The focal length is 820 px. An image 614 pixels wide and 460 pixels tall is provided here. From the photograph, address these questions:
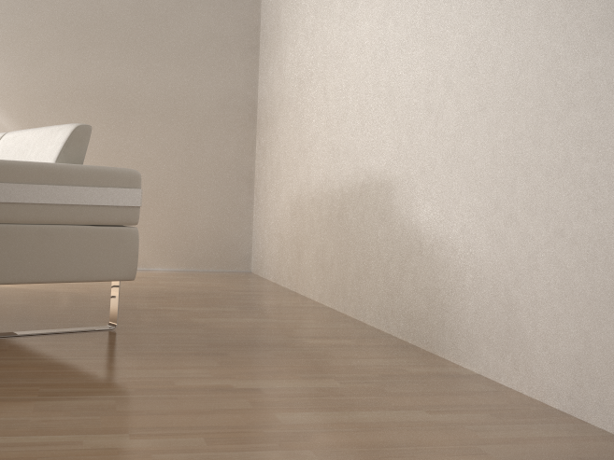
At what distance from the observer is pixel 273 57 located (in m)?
5.26

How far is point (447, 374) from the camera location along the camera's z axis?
8.12 feet

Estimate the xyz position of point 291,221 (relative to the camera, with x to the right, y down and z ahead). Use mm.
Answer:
(-91, -51, 4698)

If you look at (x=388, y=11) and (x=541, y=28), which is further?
(x=388, y=11)

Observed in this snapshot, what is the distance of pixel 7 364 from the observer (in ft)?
7.64

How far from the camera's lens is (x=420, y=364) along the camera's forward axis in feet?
8.58

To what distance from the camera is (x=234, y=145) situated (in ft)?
18.6

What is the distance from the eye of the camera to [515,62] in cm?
227

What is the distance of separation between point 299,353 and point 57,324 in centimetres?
97

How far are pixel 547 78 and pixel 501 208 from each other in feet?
1.36

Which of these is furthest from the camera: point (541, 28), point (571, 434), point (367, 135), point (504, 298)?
point (367, 135)

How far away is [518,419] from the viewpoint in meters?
1.99

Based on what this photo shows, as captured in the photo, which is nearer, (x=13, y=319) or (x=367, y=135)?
(x=13, y=319)

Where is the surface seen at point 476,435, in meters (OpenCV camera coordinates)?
(0.35, 0.42, 1.84)

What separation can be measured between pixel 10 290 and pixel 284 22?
7.39ft

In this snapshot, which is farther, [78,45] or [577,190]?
[78,45]

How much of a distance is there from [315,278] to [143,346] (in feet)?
5.26

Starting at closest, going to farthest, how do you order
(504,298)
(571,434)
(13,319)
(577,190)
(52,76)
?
(571,434) → (577,190) → (504,298) → (13,319) → (52,76)

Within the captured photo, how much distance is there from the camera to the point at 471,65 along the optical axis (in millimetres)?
2531

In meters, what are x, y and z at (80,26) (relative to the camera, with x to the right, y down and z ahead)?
(-1.54, -1.37, 5.36)

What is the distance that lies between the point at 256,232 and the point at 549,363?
3607 mm

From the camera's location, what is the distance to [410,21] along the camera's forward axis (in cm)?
300

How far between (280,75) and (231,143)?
812mm
